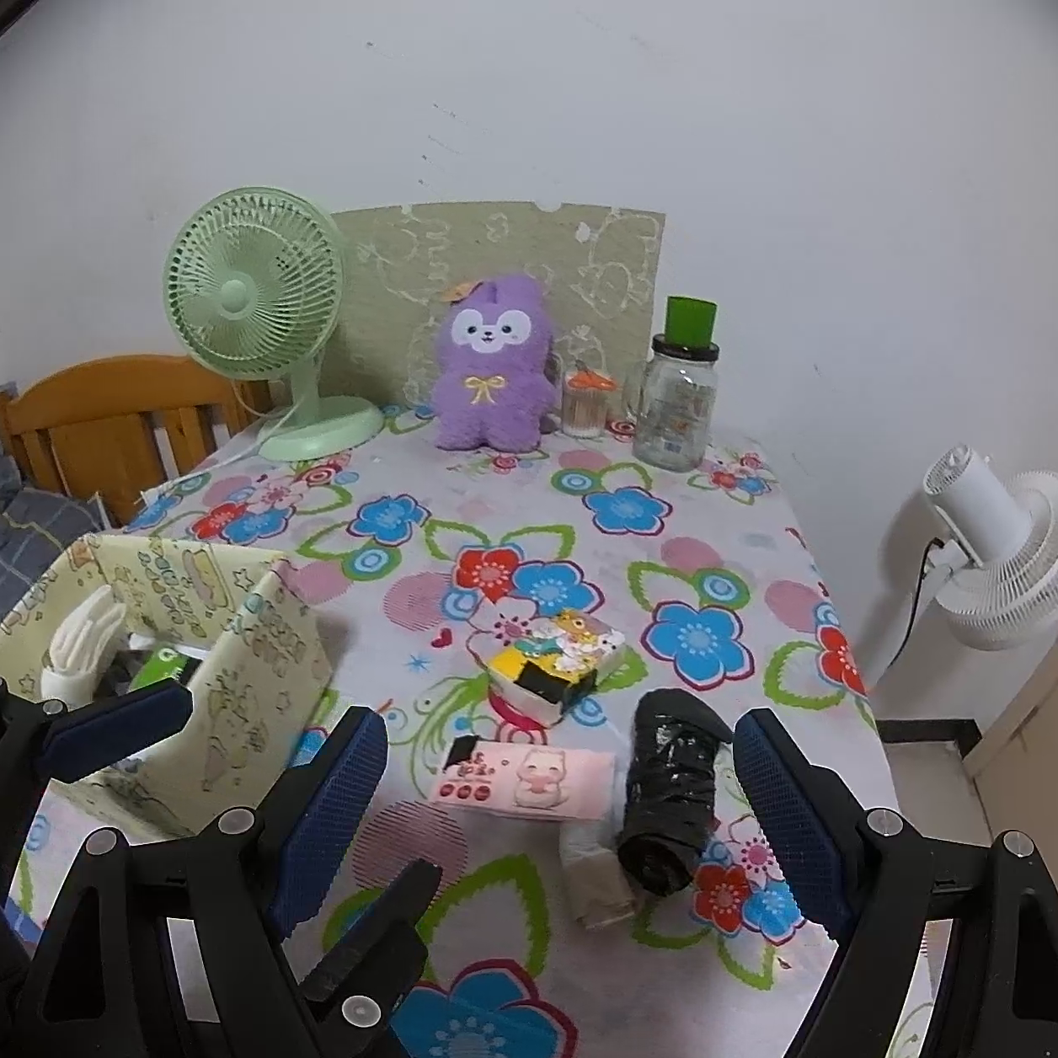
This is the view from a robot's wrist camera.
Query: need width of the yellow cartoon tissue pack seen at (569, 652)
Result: 5.5 cm
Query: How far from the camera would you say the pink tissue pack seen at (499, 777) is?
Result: 24.8 cm
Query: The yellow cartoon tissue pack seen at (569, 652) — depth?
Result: 31.0 cm
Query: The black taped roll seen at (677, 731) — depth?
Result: 25.0 cm
